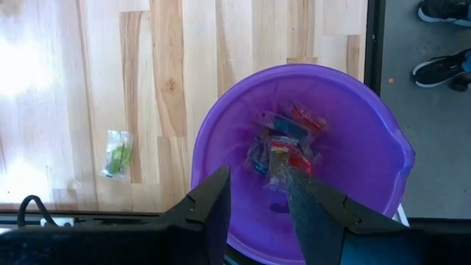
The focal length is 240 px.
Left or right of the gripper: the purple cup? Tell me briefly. That's right.
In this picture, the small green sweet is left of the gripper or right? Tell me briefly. Left, as far as I can tell.
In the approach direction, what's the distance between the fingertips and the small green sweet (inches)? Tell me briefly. Roughly 8.2 inches.
